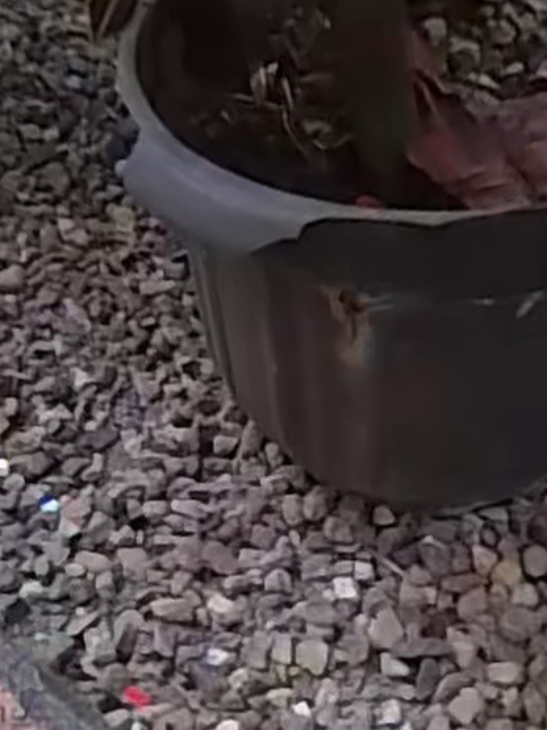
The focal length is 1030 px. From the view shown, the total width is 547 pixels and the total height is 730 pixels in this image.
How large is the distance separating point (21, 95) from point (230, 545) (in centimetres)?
76.8

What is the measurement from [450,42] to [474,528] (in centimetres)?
39.9

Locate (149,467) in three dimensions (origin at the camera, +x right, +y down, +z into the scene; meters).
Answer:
(-0.119, 0.098, 0.973)

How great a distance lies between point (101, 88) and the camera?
1.388 meters

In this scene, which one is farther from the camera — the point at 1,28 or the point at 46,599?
the point at 1,28

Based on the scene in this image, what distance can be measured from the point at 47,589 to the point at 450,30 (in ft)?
1.867

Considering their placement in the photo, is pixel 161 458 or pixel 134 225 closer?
pixel 161 458

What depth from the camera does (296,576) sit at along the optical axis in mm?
873

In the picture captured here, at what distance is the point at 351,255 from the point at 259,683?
35.2 cm

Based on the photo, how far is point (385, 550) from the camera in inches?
34.51

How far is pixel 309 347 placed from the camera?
0.731 meters

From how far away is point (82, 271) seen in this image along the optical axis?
3.909 ft

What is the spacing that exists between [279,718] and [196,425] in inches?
12.44

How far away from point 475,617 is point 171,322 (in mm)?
455

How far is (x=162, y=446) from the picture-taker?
0.986 metres

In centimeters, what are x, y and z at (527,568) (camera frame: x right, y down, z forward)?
(21.1, 17.1, 86.3)

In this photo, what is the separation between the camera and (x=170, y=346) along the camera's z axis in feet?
3.534

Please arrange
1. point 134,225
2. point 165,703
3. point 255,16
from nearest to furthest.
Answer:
1. point 165,703
2. point 255,16
3. point 134,225

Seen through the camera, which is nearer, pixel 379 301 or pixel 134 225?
pixel 379 301

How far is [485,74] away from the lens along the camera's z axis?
0.896 metres

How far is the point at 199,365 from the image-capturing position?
1.043 metres

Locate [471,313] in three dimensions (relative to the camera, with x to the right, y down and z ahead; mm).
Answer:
(121, -29, 664)

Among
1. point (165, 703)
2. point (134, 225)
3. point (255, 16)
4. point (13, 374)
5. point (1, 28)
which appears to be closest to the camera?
point (165, 703)
